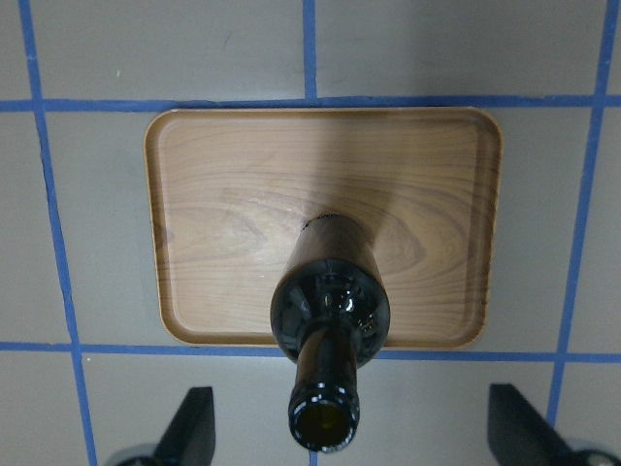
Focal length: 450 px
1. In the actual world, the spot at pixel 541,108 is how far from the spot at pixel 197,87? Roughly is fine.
295mm
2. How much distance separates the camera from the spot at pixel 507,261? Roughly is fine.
415mm
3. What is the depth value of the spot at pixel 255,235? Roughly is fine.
418mm
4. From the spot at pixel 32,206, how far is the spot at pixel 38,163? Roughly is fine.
42mm
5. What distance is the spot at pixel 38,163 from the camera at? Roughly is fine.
412mm
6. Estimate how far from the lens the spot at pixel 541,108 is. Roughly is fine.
379mm
